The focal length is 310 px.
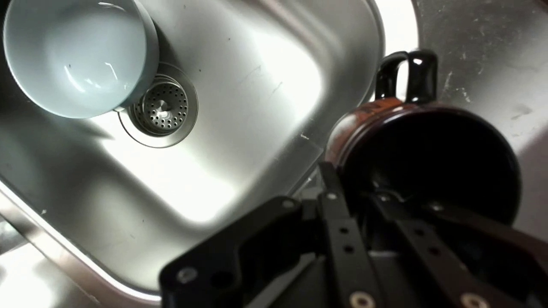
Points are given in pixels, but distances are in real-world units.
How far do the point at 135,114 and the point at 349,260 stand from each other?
0.41m

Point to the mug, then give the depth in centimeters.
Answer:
[363, 115], 17.0 centimeters

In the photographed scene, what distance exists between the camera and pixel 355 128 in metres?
0.16

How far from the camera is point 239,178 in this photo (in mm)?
417

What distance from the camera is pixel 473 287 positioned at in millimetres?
73

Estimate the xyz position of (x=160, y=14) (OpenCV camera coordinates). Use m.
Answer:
(-0.152, -0.184, 0.411)

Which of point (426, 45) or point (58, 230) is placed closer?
point (426, 45)

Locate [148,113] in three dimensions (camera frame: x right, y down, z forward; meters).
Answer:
(-0.174, -0.056, 0.427)

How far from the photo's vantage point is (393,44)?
234 mm

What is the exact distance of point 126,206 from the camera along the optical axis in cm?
40.4

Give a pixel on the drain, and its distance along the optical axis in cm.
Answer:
(165,107), 42.3 cm

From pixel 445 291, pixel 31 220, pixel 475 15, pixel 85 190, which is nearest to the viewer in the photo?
pixel 445 291

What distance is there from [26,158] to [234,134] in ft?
0.80

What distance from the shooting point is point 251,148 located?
41.2 centimetres

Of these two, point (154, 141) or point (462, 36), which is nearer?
point (462, 36)

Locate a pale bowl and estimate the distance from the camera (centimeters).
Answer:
[81, 55], 42.7 centimeters

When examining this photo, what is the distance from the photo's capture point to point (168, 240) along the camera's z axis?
391 mm

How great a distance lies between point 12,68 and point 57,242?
22.9cm

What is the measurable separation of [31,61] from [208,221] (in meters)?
0.30

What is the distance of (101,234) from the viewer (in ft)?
1.12
